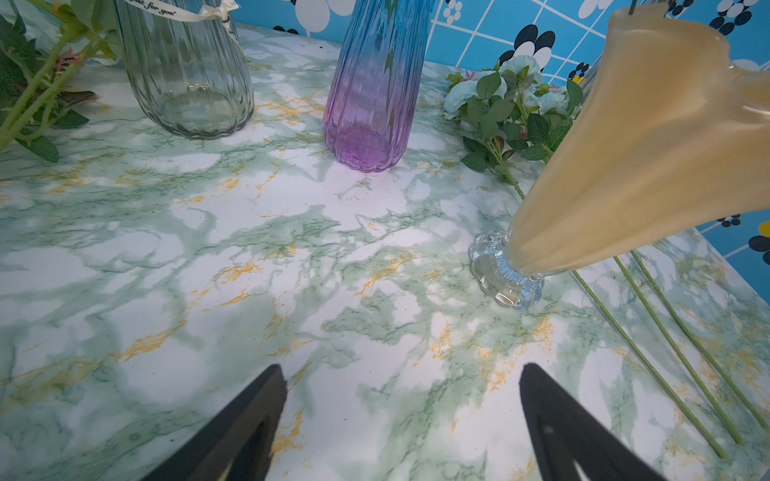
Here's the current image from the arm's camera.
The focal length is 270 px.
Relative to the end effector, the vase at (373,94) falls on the left.
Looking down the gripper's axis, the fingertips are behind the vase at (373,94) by 25 cm.
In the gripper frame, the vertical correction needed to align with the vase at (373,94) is 8 cm up.
